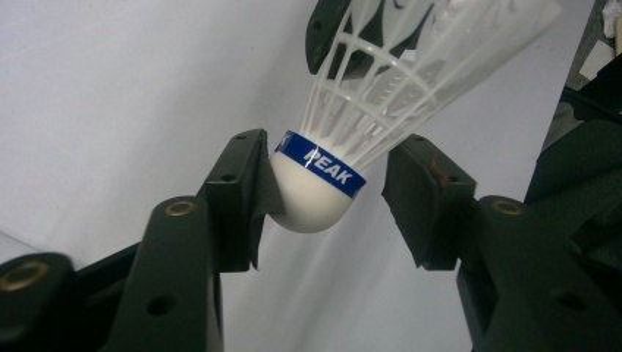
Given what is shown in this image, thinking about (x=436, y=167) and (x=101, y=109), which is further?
(x=101, y=109)

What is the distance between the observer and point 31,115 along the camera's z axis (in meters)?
0.15

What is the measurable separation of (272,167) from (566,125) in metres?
0.28

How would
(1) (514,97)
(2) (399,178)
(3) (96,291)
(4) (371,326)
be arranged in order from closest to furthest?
1. (3) (96,291)
2. (2) (399,178)
3. (4) (371,326)
4. (1) (514,97)

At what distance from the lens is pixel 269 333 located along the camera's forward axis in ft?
0.47

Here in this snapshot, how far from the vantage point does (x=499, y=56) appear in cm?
7.3

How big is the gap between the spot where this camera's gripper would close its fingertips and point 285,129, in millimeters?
57

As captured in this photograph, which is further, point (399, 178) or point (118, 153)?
point (118, 153)

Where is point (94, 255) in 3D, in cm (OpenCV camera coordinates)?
(-9.9, 3.6, 14.4)

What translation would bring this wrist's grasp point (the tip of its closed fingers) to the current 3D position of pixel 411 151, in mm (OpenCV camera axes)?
(23, -2, -19)

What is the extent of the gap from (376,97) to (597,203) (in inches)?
8.89

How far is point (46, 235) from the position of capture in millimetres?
144

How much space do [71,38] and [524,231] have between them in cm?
20.9

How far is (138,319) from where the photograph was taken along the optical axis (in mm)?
47

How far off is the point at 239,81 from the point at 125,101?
57mm

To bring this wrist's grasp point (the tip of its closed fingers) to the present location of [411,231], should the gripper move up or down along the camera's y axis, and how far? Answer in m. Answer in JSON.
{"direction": "down", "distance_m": 0.019}

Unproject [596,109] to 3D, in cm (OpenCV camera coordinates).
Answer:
(29.7, -7.0, 32.9)

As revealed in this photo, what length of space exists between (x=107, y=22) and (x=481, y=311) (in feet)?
0.66

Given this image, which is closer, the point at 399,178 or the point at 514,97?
the point at 399,178

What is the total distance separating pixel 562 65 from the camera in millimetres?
173

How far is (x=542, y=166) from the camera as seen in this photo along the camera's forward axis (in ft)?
0.78

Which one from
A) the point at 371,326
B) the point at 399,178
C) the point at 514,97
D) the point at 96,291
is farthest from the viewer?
the point at 514,97

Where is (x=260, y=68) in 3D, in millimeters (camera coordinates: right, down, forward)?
(-26, -56, 163)

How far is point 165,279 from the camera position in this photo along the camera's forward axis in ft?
0.18

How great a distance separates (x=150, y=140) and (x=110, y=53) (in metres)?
0.05

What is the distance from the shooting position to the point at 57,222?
14.6 cm

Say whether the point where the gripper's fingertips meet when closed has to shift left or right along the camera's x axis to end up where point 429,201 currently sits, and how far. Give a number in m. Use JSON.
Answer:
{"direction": "right", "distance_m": 0.024}
